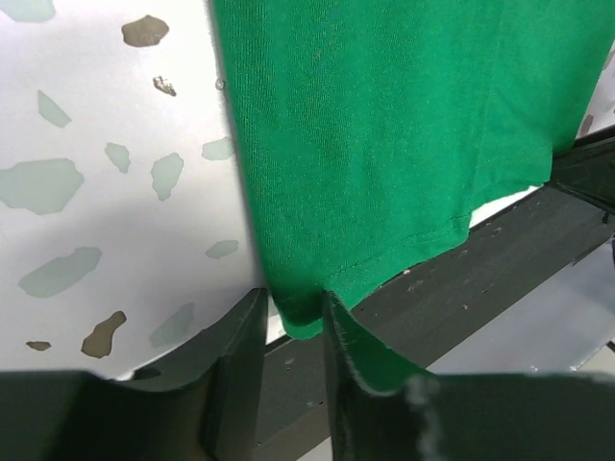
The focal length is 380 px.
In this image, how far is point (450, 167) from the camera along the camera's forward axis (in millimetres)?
162

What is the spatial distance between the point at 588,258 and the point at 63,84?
437 millimetres

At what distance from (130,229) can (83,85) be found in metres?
0.04

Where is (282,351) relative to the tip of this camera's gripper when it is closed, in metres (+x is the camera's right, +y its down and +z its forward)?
(-0.007, 0.031, 0.026)

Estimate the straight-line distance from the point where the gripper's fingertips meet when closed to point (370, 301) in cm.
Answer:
5.9

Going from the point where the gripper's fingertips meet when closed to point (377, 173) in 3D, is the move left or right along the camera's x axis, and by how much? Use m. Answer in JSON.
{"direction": "right", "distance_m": 0.032}

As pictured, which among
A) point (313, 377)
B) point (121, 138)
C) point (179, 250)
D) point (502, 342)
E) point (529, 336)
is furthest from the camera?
point (529, 336)

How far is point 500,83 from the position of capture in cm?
15.9

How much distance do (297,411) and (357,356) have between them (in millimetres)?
140

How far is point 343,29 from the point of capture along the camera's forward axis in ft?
0.36

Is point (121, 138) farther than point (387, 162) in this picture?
No

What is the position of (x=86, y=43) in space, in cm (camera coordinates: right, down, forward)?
(-5.0, -4.2, 8.1)

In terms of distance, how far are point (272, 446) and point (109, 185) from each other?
17.1 centimetres

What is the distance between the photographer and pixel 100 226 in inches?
4.05

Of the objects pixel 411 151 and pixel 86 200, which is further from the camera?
pixel 411 151

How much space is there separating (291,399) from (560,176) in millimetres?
192

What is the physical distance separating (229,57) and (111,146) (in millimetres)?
38

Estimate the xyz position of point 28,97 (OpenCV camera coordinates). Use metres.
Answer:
(-0.062, -0.030, 0.081)

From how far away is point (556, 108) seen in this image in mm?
188

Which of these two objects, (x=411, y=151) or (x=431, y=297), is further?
(x=431, y=297)

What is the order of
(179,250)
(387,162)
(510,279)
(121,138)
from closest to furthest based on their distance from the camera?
1. (121,138)
2. (179,250)
3. (387,162)
4. (510,279)

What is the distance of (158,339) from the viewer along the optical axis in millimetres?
134

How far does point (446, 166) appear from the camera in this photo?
0.527 feet

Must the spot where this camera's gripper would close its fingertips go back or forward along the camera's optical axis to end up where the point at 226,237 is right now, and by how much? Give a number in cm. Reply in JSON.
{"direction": "back", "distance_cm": 2.0}

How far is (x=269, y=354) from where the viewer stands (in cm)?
17.0

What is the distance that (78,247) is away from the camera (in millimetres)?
102

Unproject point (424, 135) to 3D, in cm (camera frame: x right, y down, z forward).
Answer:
(4.3, -3.8, 14.7)
